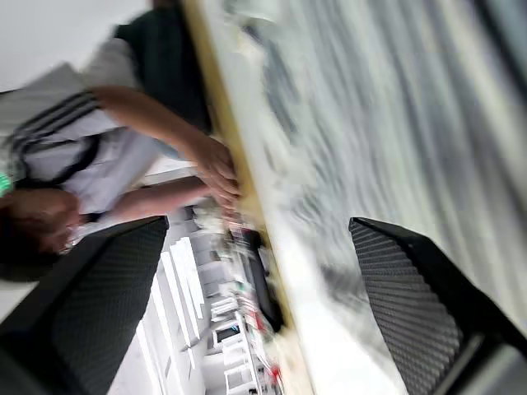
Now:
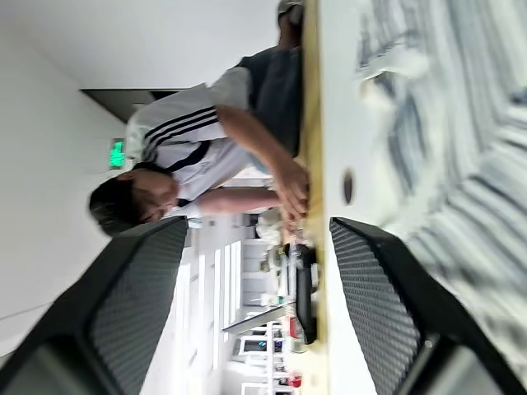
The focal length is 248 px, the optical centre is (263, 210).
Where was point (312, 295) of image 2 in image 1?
[267, 279]
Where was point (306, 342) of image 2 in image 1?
[274, 330]
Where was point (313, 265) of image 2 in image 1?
[260, 249]
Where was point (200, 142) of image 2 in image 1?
[85, 139]
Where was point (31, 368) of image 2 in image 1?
on the gripper
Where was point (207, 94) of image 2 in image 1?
[75, 77]
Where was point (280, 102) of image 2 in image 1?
[173, 72]
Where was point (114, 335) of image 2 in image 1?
on the gripper
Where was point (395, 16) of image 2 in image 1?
out of view
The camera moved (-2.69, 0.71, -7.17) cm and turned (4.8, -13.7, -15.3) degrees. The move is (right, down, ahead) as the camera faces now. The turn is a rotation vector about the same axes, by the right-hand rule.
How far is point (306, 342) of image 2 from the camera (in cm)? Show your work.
In image 1: (274, 330)
Lens distortion: small
With the camera's turn undone = (274, 330) rotated by (-4.8, 13.7, 15.3) degrees = (298, 367)
Shift in y = 367 - 342 = 25 px
Pixels from centre = 367 - 210 = 157 px
Depth = (focal length × move down - pixels from centre × move ahead) / shift = (248 × 0.71 - 157 × (-7.17)) / 25 = (176.08 - (-1125.69)) / 25 = 1301.77 / 25 = 52.1 cm
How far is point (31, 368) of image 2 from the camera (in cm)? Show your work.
In image 1: it moves with the camera, so can't triangulate
Estimated depth ≈ 4.3 cm
